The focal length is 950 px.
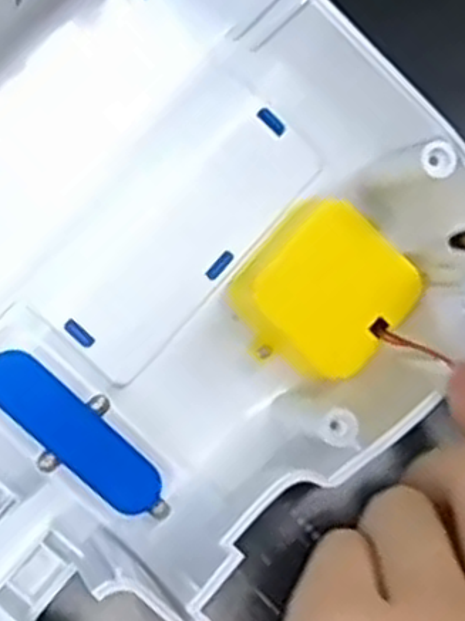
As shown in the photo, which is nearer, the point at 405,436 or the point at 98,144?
the point at 405,436

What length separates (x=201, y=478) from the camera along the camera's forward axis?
24.5 centimetres

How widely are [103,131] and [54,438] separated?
84 mm

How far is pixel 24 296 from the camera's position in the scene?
239mm

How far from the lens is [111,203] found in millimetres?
252

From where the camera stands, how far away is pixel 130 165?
0.254 metres

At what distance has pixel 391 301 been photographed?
0.240m

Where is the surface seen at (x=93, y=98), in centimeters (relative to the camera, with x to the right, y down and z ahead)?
(-3.8, -5.8, 25.3)

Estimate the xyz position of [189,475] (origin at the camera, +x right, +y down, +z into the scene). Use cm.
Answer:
(-1.1, 4.2, 24.4)

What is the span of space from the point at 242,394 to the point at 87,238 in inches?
2.30

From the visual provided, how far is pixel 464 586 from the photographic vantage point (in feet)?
0.570

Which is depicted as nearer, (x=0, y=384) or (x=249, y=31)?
(x=0, y=384)

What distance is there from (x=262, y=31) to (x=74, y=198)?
0.068 m

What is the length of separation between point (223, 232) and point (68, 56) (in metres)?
0.063

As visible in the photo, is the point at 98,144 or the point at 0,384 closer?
the point at 0,384

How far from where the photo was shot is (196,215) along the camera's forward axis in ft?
0.836

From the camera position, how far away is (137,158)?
25.5 cm

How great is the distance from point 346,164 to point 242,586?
0.118 meters

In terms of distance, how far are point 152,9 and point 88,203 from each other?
0.056 meters

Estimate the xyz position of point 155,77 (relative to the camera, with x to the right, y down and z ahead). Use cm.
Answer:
(-2.1, -6.4, 25.6)

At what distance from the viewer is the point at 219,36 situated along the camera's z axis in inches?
10.07
